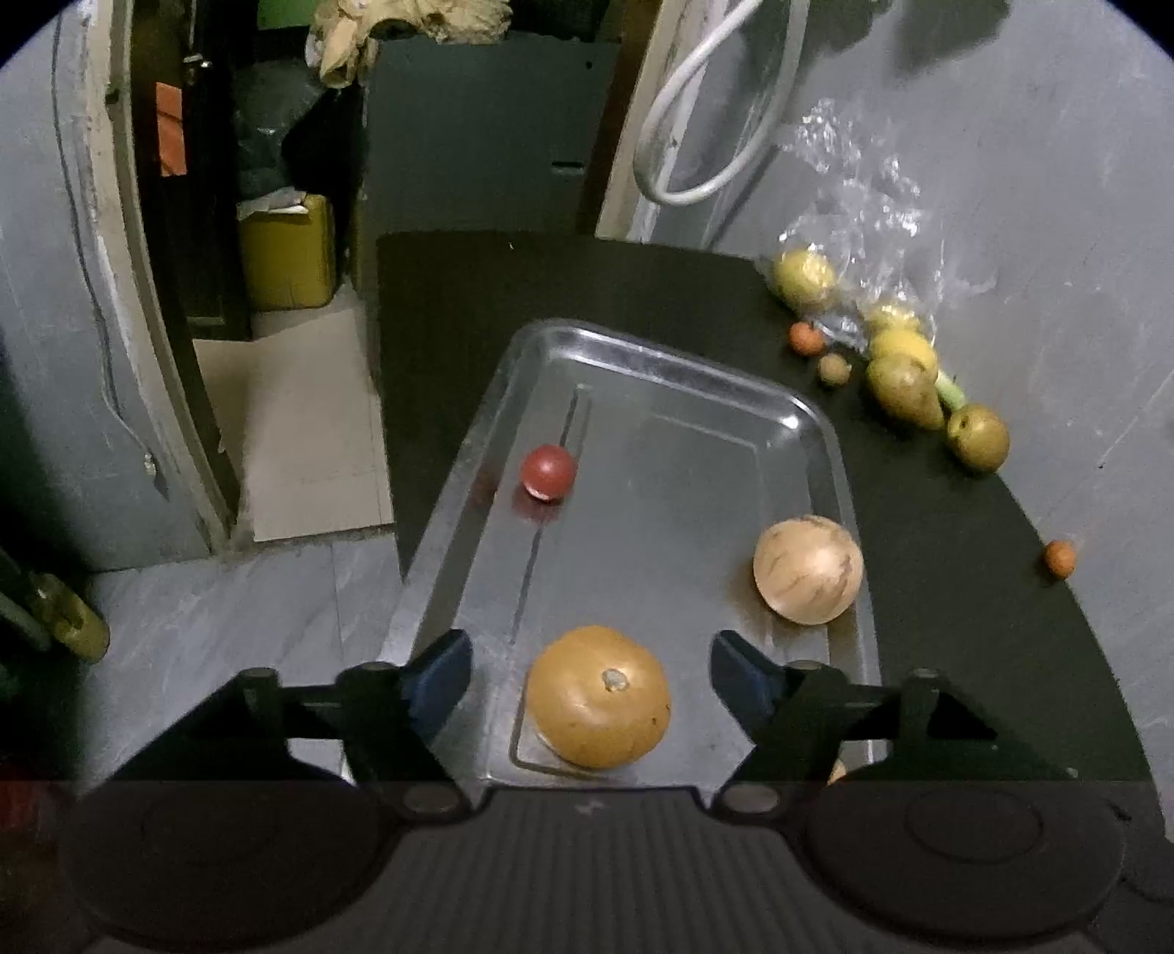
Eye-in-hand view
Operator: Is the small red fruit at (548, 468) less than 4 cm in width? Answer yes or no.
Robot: Yes.
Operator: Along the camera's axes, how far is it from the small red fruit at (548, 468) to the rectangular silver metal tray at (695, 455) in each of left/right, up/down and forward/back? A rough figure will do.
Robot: Right by 8 cm; up by 1 cm; forward by 6 cm.
